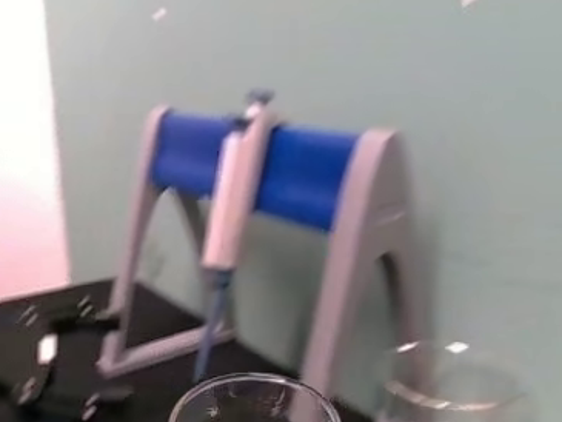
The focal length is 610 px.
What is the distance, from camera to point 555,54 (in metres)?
0.398

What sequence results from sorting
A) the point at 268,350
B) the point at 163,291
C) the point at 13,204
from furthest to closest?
the point at 13,204
the point at 163,291
the point at 268,350

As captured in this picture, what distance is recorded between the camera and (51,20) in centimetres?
101.9

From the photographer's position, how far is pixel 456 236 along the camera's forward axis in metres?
0.469

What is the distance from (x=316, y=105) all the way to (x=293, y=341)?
24.3 centimetres

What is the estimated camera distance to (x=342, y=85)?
1.761ft

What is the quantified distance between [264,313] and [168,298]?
0.684 feet

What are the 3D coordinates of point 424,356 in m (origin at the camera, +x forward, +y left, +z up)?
(0.450, -0.105, -0.108)

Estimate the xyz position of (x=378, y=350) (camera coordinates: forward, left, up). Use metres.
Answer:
(0.545, -0.086, -0.126)

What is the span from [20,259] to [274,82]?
28.01 inches

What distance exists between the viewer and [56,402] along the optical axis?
0.371m

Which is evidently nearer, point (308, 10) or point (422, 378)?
point (422, 378)

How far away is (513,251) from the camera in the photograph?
0.436 meters

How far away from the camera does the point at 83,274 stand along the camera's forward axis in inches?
42.83

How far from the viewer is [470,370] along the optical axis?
0.435m

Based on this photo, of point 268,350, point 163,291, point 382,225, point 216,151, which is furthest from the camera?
point 163,291

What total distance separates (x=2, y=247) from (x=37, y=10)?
0.418 metres

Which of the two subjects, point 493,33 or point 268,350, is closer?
point 493,33

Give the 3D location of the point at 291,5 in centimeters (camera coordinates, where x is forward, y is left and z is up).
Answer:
(57.1, -0.8, 18.4)

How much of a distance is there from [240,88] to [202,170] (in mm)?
148

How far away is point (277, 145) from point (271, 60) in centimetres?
16.7

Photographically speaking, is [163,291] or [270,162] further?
[163,291]

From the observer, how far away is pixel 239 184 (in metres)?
0.460
